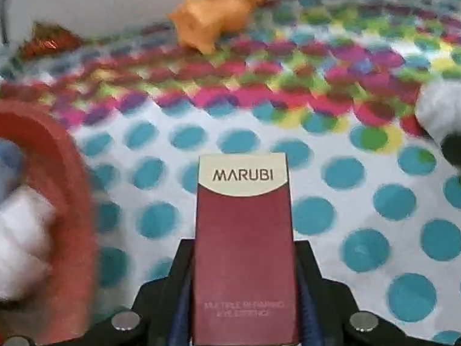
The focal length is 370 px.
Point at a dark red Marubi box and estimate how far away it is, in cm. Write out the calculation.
Position in the image: (244, 283)
Edge pixels: (194, 254), (293, 251)
Span in pixels = √((293 - 194)² + (254 - 251)²) = 99 px
Real span ≈ 2.7 cm
Depth = focal length × real span / span in pixels = 370 × 2.7 / 99 = 10.1 cm
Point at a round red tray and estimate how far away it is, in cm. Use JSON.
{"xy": [76, 294], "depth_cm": 13.0}
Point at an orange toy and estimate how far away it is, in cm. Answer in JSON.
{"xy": [224, 9], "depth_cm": 29.5}
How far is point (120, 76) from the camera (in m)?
0.31
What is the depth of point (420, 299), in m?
0.15
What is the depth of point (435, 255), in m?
0.16
